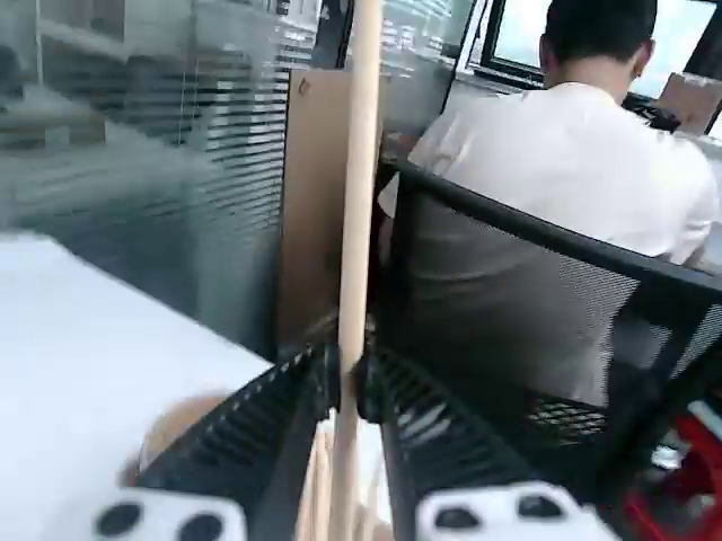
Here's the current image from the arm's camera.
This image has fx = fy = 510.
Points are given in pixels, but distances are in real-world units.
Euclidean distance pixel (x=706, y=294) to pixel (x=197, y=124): 875 millimeters
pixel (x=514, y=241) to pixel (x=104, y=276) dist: 546 millimeters
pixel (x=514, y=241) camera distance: 711 millimeters
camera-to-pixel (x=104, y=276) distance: 652 millimeters
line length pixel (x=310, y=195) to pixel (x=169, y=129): 359 millimeters
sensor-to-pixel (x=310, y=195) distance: 1196 millimeters
